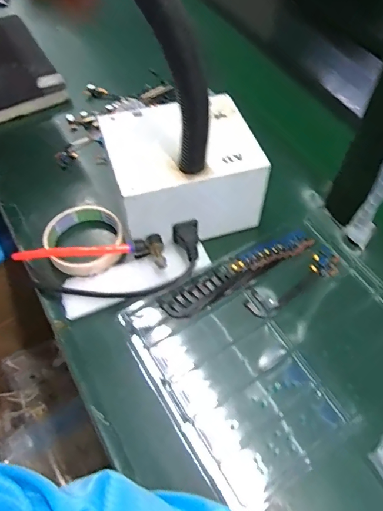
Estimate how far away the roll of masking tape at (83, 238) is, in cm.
47.1
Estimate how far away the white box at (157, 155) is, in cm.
47.4
